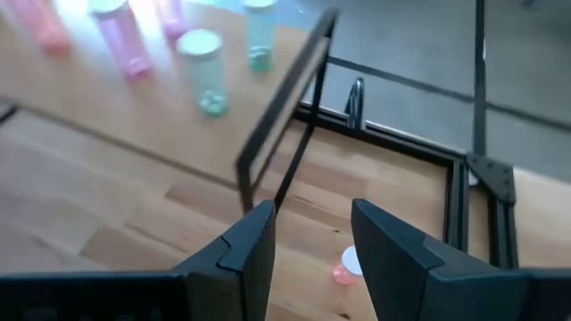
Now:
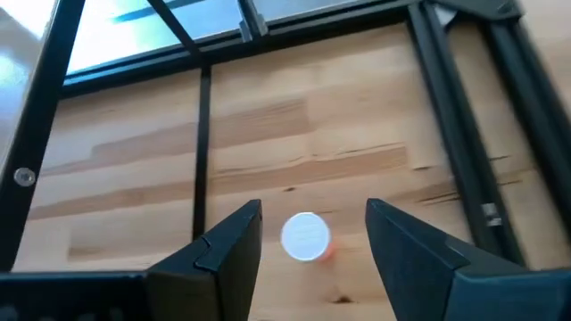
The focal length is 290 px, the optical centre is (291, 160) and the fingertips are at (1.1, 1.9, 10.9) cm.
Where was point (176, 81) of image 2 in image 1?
[288, 122]
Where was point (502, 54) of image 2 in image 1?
[496, 220]
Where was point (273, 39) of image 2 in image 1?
[365, 135]
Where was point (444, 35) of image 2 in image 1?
[468, 189]
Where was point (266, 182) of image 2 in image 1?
[323, 218]
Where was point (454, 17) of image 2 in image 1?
[477, 183]
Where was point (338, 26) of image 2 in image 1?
[407, 149]
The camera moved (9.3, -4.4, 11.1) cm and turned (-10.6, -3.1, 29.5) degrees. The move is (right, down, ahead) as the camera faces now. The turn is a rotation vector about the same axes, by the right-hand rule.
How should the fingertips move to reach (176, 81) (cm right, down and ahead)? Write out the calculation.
In image 1: (288, 122)
Lens distortion: small
Corrected for the turn = (288, 122) rotated by (10.6, 3.1, -29.5) degrees = (270, 71)
Parallax in x = 270 - 176 = 94 px
Pixels from centre = 270 - 291 = -21 px
Depth = (focal length * move right - pixels from centre * move ahead) / parallax = (290 * 9.3 - (-21) * 11.1) / 94 = (2697 - (-233.1)) / 94 = 2930.1 / 94 = 31.2 cm
Right of the camera ≈ -12.5 cm
Down from the camera ≈ -8.6 cm
From the fingertips = (right, down, depth) - fingertips = (-12.5, -8.6, 31.2) - (1.1, 1.9, 10.9) = (-13.6, -10.5, 20.3) cm
If I closed now, would that point be between the fingertips? no
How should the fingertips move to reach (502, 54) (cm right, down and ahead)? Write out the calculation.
In image 1: (496, 220)
Lens distortion: small, but there's too little parallax to triangulate reliably
Depth ≈ 22.4 cm
Right of the camera ≈ 16.5 cm
Down from the camera ≈ -8.3 cm
From the fingertips = (right, down, depth) - fingertips = (16.5, -8.3, 22.4) - (1.1, 1.9, 10.9) = (15.4, -10.2, 11.5) cm
If I closed now, would that point be between the fingertips? no
